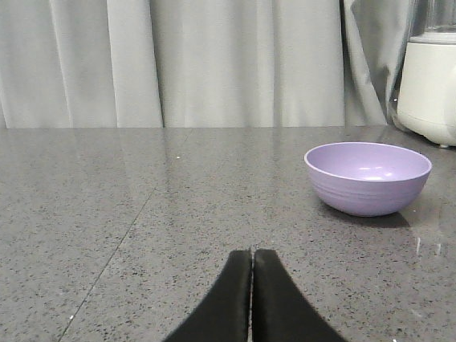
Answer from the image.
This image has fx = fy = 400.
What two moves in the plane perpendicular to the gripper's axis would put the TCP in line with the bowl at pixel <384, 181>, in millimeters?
127 millimetres to the right; 65 millimetres down
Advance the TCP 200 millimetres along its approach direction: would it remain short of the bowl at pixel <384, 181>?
yes
